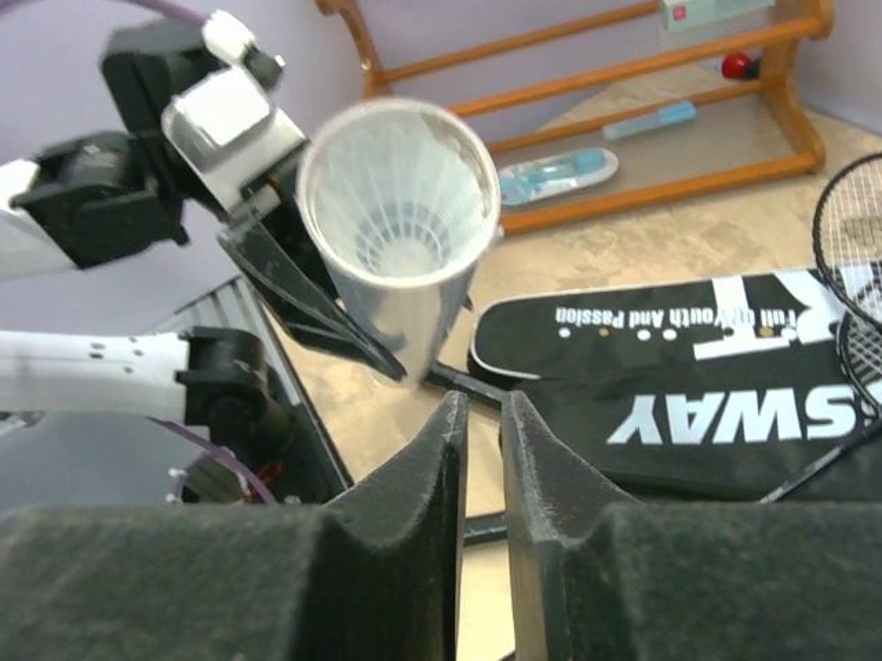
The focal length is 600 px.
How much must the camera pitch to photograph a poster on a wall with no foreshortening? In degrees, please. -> Around 43 degrees.
